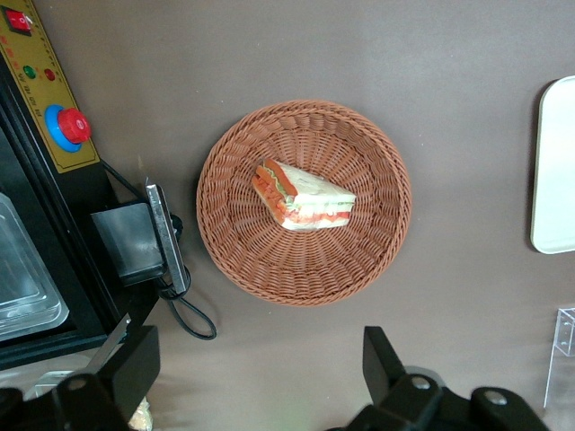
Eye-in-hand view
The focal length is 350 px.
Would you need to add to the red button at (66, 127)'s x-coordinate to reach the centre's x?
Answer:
yes
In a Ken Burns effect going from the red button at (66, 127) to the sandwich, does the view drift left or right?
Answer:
right
